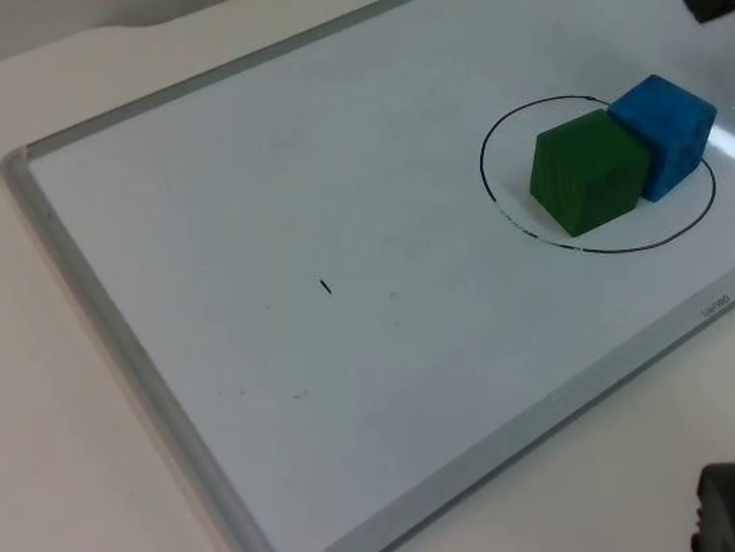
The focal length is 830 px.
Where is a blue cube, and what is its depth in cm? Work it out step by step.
Position in the image: (666, 130)
Endpoints: (628, 91), (693, 169)
Span in pixels = sqrt((693 - 628)^2 + (169 - 91)^2) = 102 px
Actual span ≈ 6.7 cm
Depth = focal length * actual span / span in pixels = 830 * 6.7 / 102 = 54.5 cm
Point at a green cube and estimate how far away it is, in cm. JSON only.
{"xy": [587, 174], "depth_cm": 48.3}
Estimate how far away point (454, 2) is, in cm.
69.4
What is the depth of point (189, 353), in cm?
47.0
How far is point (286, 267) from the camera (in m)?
0.51
